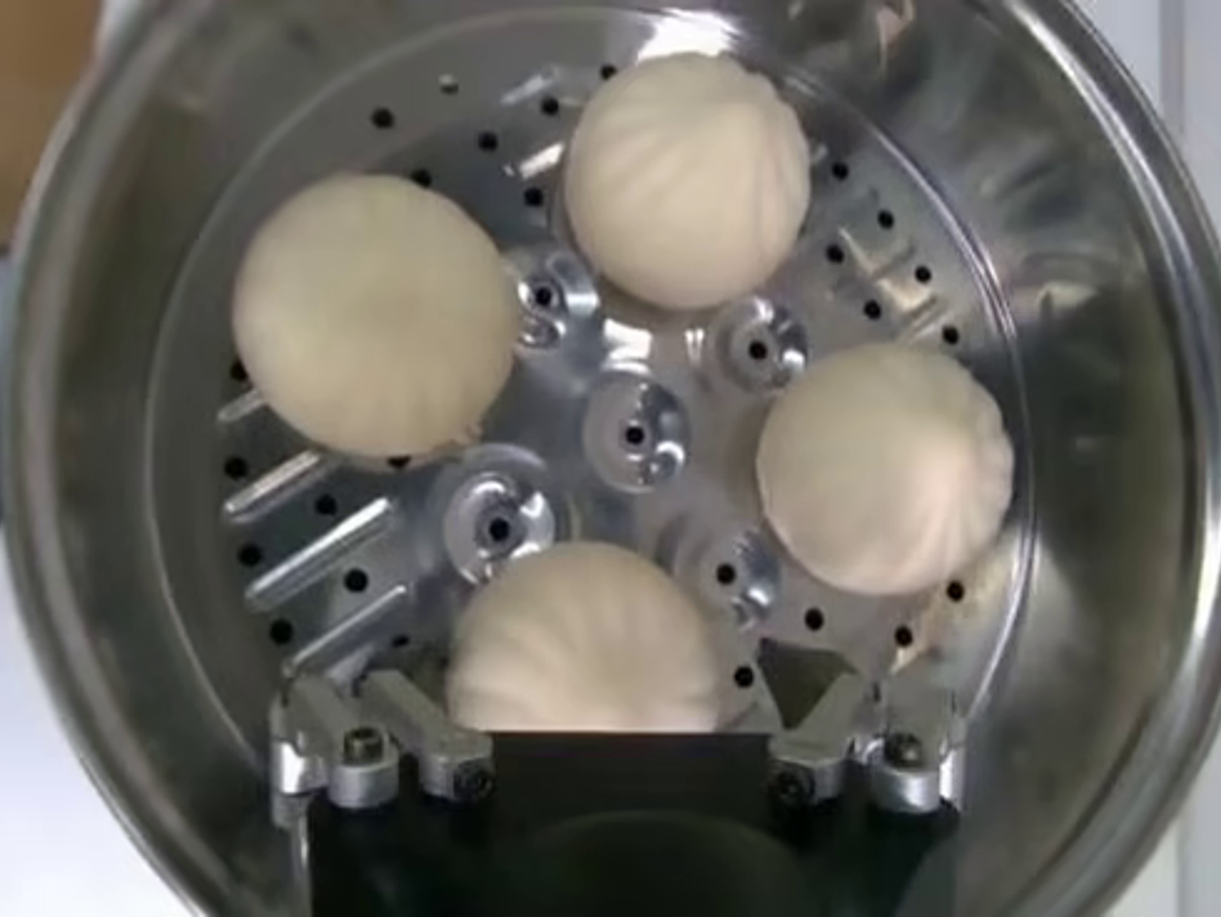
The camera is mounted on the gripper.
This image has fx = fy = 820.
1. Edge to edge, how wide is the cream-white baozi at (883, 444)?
6.9 centimeters
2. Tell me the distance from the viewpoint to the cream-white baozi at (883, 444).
21.9 centimeters
